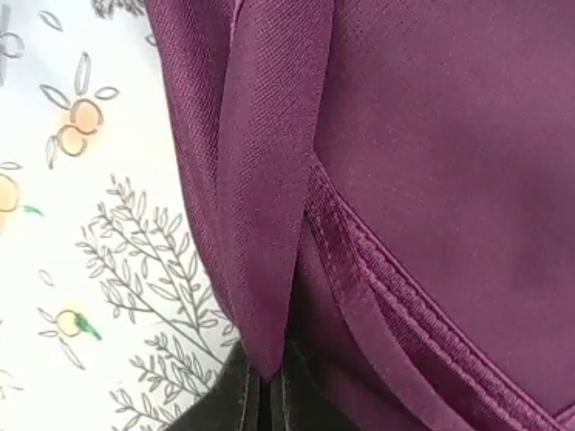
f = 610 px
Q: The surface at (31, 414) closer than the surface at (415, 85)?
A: No.
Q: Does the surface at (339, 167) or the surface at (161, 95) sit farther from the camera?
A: Seen from the camera, of the surface at (339, 167) and the surface at (161, 95) the further one is the surface at (161, 95).
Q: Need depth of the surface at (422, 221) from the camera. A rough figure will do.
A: The surface at (422, 221) is at a depth of 14 cm.
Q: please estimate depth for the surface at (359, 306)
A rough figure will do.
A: The range from the camera to the surface at (359, 306) is 13 cm.
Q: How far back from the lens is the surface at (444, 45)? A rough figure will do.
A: The surface at (444, 45) has a depth from the camera of 13 cm.
